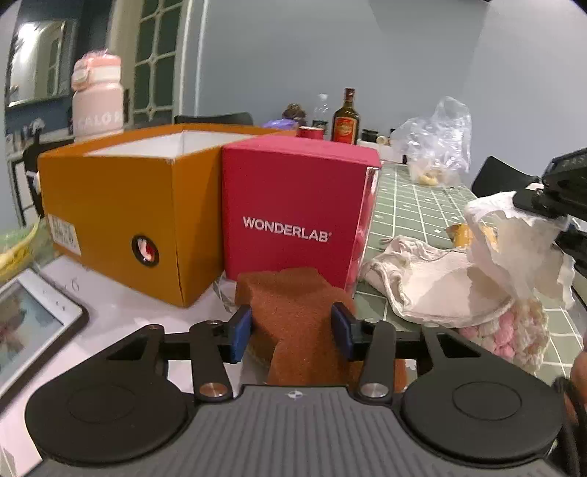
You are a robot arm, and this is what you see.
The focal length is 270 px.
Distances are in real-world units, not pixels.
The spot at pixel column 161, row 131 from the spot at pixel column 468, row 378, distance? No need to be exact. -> 46 centimeters
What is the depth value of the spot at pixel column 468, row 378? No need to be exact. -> 6 centimeters
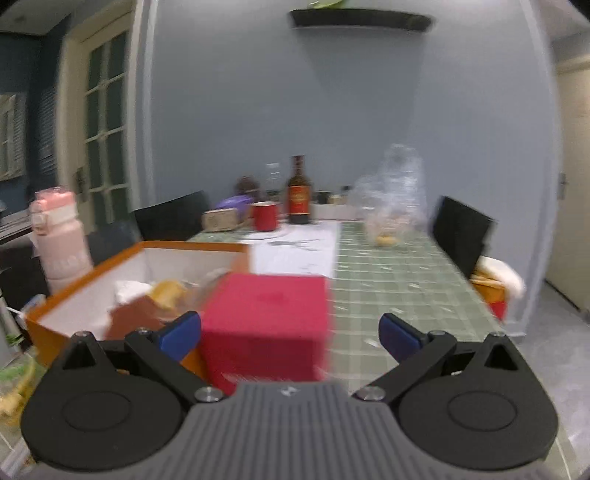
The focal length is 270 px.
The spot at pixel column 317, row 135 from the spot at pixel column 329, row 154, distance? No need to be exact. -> 9 centimeters
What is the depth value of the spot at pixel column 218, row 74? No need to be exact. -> 102 centimeters
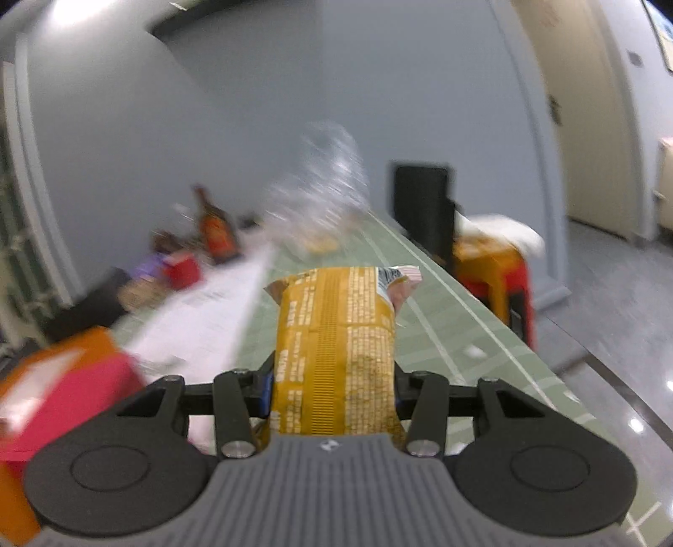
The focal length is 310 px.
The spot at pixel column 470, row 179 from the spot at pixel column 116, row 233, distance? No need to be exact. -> 133 centimeters
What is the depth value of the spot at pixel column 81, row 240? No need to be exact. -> 95 centimeters
